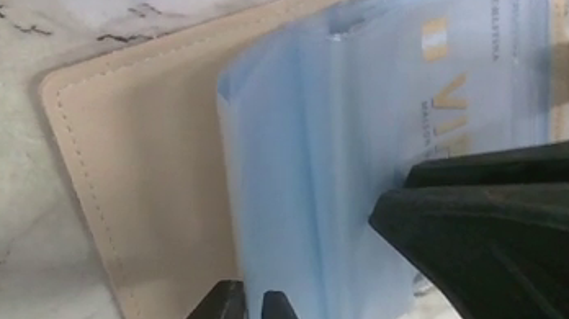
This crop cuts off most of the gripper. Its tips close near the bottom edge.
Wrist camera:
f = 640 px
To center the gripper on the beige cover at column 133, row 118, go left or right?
Should be left.
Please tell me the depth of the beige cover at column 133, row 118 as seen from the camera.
It's roughly 152 millimetres from the lens.
